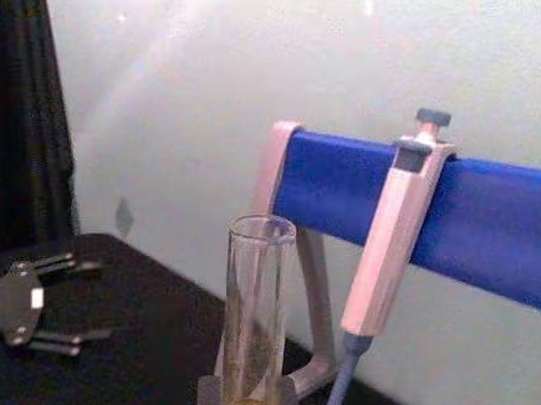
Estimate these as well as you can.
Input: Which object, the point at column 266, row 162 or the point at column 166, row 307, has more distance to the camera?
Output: The point at column 166, row 307.
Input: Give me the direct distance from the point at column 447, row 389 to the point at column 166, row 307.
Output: 360 mm.
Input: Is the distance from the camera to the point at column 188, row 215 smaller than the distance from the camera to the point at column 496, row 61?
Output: No.
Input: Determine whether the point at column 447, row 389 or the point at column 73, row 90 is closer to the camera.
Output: The point at column 447, row 389.
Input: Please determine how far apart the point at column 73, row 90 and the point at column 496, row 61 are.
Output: 758 mm.
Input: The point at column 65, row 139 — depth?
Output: 958 mm.
